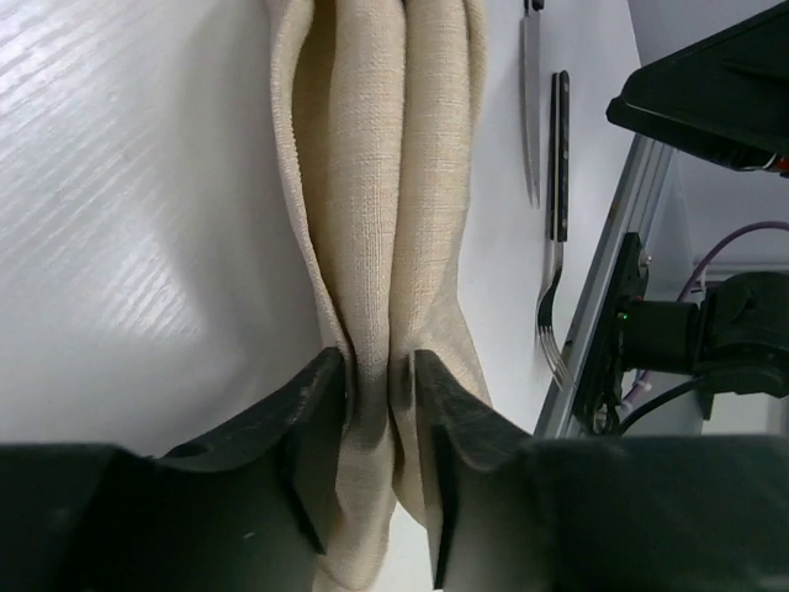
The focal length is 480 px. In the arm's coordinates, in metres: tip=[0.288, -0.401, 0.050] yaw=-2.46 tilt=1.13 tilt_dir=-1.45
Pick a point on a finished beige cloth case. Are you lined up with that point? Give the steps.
Finished beige cloth case: pixel (376, 79)
Where the gripper would land if lowered straight down: (379, 355)
Error right in the picture ~ -0.011 m
Error up in the picture ~ 0.078 m
Picture right, in the arm's axes = (cos(yaw), sin(yaw)) = (cos(-2.46), sin(-2.46)) = (-0.777, -0.630)
Picture up, in the arm's axes = (-sin(yaw), cos(yaw)) = (0.630, -0.777)
Move = error right * picture right + error up * picture up = -0.011 * (-0.777, -0.630) + 0.078 * (0.630, -0.777) = (0.058, -0.054) m
New position = tip + move = (0.288, -0.401) + (0.058, -0.054) = (0.346, -0.455) m
Length of the move = sqrt(0.058**2 + (-0.054)**2) = 0.079 m
Lined up (within 0.02 m)? 0.079 >= 0.02, so no
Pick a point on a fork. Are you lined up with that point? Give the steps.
Fork: pixel (560, 83)
Where the gripper would land if lowered straight down: (379, 355)
Error right in the picture ~ 0.208 m
Error up in the picture ~ 0.160 m
Picture right, in the arm's axes = (cos(yaw), sin(yaw)) = (cos(-2.46), sin(-2.46)) = (-0.777, -0.630)
Picture up, in the arm's axes = (-sin(yaw), cos(yaw)) = (0.630, -0.777)
Move = error right * picture right + error up * picture up = 0.208 * (-0.777, -0.630) + 0.160 * (0.630, -0.777) = (-0.061, -0.255) m
New position = tip + move = (0.288, -0.401) + (-0.061, -0.255) = (0.227, -0.656) m
Length of the move = sqrt((-0.061)**2 + (-0.255)**2) = 0.262 m
Lined up (within 0.02 m)? 0.262 >= 0.02, so no
